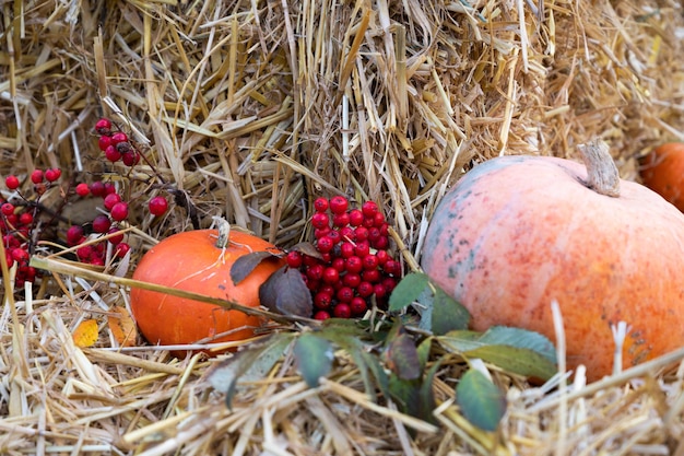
Operator: For the pumpkin stem near (600, 168), is its width over 40 mm?
A. Yes
B. No
Robot: B. No
Operator: How long is it, the pumpkin stem near (600, 168)?
A. 73 mm
B. 36 mm
Robot: B. 36 mm
Operator: The rowanberry bunch near (348, 258): how wide?
A. 202 mm
B. 42 mm
C. 120 mm
D. 71 mm
Robot: D. 71 mm
